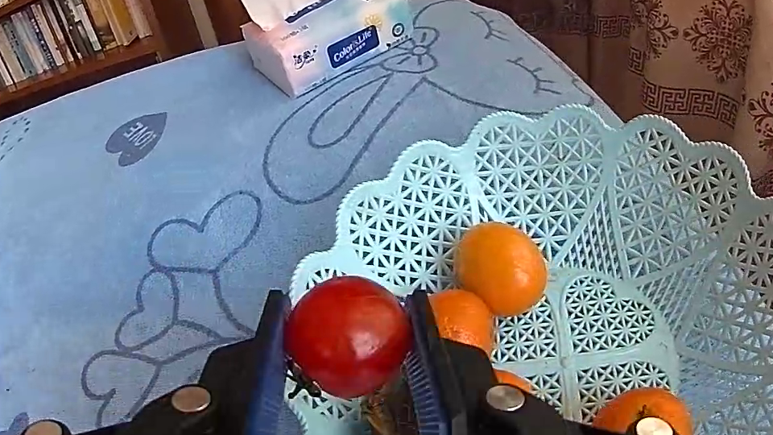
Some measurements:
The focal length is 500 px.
Looking at this image, is the blue towel-type cloth seen at (124,235) placed to the right or the left of the shiny red fruit seen at (347,336)? Format: JSON
Answer: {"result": "left"}
Relative to the shiny red fruit seen at (347,336), is the blue towel-type cloth seen at (124,235) farther from or closer to the camera? Format: JSON
Answer: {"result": "farther"}
Is the shiny red fruit seen at (347,336) more than 5 centimetres in width? Format: JSON
Answer: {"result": false}
